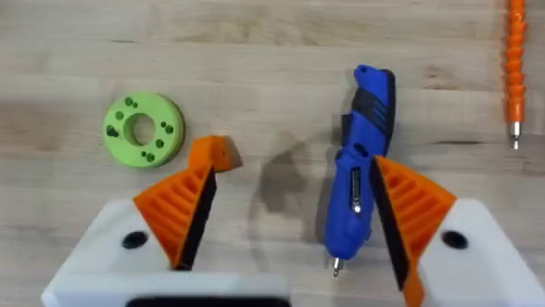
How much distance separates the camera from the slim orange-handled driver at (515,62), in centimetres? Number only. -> 34.9
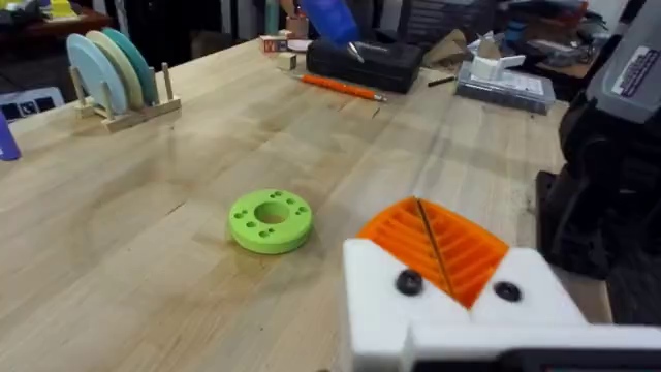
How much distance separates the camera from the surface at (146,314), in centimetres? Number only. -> 31.1
